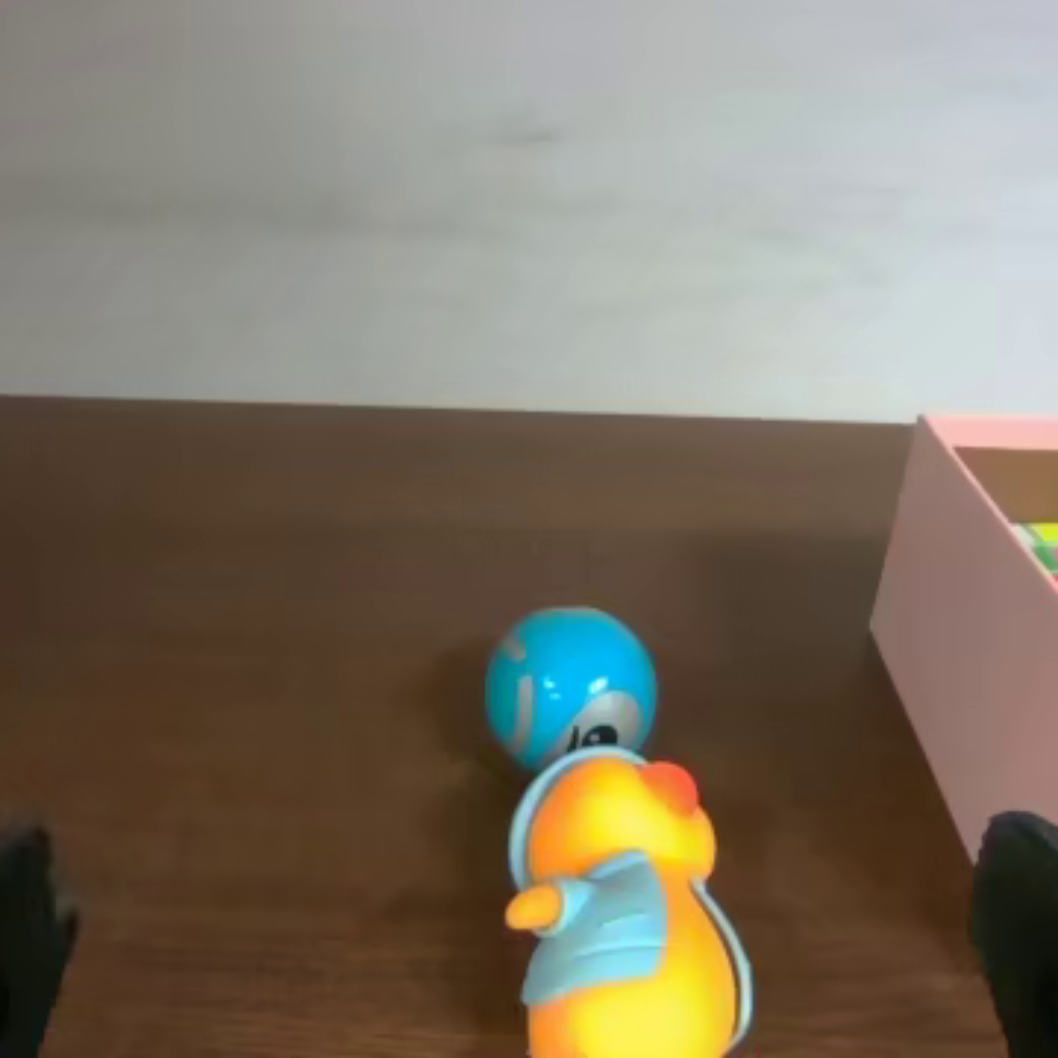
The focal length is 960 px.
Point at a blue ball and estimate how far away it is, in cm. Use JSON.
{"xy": [568, 671], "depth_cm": 31.4}
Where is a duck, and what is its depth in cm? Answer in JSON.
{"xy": [639, 980], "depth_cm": 22.2}
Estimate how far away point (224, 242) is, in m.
0.60
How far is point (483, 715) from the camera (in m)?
0.37
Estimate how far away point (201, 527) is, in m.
0.50
